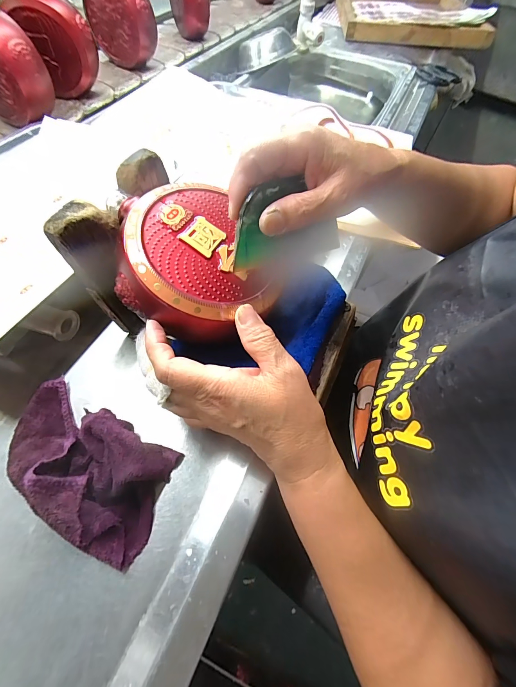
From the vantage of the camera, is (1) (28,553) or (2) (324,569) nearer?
(2) (324,569)

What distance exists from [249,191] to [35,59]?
0.466m

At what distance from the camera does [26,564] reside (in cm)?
24.1

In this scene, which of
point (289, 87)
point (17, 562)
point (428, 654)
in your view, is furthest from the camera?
point (289, 87)

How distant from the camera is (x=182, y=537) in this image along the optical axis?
254 mm

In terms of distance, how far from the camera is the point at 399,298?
30.8 centimetres

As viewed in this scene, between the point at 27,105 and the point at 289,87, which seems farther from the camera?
the point at 289,87

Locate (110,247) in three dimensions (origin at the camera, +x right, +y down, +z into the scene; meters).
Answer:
(-0.124, -0.081, 0.258)

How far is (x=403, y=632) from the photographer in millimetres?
198

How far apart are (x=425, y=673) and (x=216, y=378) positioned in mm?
204

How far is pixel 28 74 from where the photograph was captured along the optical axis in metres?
0.409

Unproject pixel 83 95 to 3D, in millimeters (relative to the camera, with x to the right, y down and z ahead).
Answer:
(-325, -461, 547)

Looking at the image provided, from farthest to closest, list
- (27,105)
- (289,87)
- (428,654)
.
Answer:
(289,87) → (27,105) → (428,654)

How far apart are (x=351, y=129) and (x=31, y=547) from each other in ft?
2.394

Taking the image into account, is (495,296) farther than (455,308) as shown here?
No

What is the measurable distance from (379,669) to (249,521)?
10.9 cm

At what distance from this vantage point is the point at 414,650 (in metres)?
0.197

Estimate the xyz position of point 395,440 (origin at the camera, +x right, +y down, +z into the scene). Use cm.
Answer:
(9.0, 6.2, 21.2)

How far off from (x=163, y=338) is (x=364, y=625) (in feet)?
0.703

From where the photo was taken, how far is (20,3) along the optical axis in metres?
0.425

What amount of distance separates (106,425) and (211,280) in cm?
13.9

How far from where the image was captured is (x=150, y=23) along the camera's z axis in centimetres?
54.7

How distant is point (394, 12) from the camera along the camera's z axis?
955 mm
